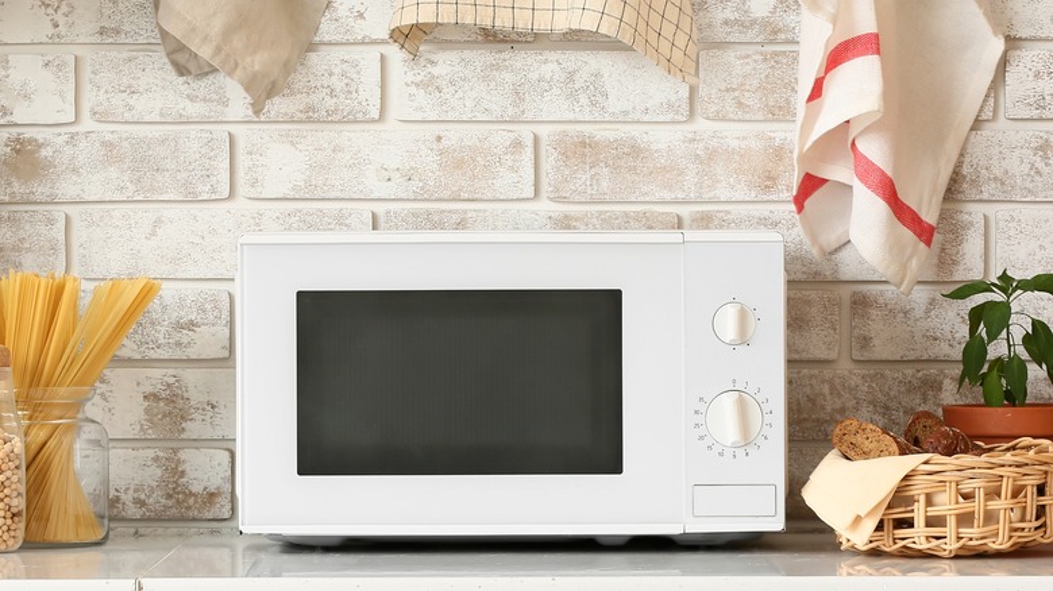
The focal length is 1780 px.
Which of the white microwave and pixel (197, 232) is at the greater distance from the camera? -> pixel (197, 232)
what is distance of pixel (386, 158) to the camera
Measure in cm. Leave out the unit. -> 167
How far is the glass jar at (64, 467) away from the white microwave at (512, 385), in cm? Leave out the unit. -> 39
Is the beige napkin in basket more than 230cm from where the picture was taken? (yes/no) -> no
Calculate the distance from the microwave door dark glass panel at (458, 381) to the beige napkin in basket at (856, 490). Measure in cm. Leave out the unit. -> 33
In terms of distance to the camera, which is greater: pixel (770, 149) or the microwave door dark glass panel at (458, 381)? -> pixel (770, 149)
How far away does the microwave foot at (714, 539) sit from the point where this was shot, in cm? Leave out the unit. -> 144
What's the depth of the glass jar at (64, 467) in this frame, in cm? Leave out the unit. -> 149
